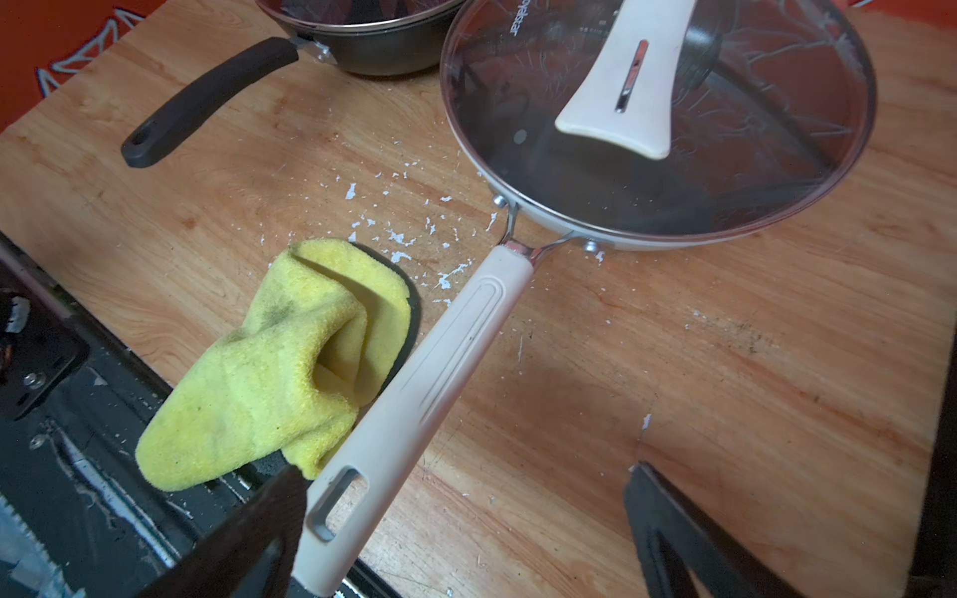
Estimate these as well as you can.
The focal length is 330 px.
If the camera had to dodge the fluffy yellow cloth @ <277, 389>, which way should it dodge, right or left? right
Assuming grippers parked at each side edge of the image and the closer one picks things up, will the left gripper pick up the fluffy yellow cloth @ <277, 389>? yes
